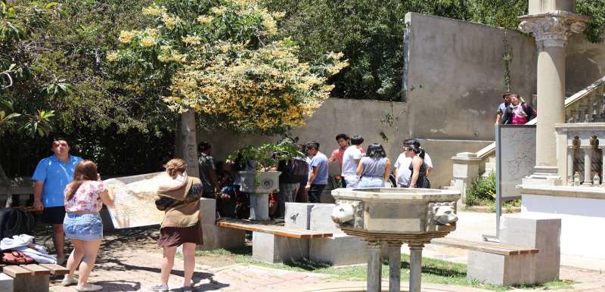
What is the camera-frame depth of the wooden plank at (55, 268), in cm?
654.7
